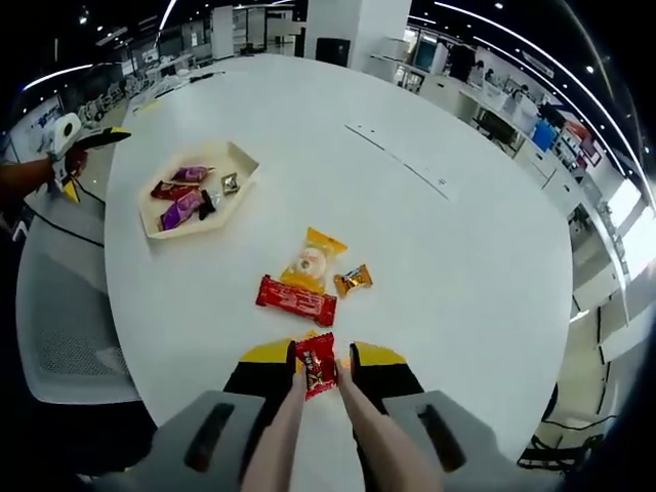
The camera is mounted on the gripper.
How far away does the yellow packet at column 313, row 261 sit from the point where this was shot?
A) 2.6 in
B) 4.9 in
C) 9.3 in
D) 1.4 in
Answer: C)
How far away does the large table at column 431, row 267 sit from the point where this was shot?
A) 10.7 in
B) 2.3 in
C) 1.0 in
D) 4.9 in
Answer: A)
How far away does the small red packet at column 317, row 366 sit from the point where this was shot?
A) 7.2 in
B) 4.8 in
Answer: B)
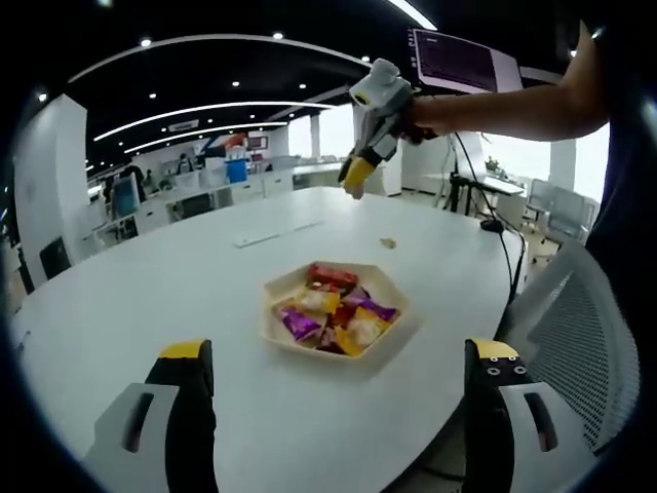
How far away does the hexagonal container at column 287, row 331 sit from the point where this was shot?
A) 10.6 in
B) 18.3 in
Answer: A)
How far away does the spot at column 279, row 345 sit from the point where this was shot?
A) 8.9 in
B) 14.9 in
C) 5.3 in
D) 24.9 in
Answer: A)
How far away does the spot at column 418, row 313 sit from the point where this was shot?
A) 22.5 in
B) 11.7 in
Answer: B)
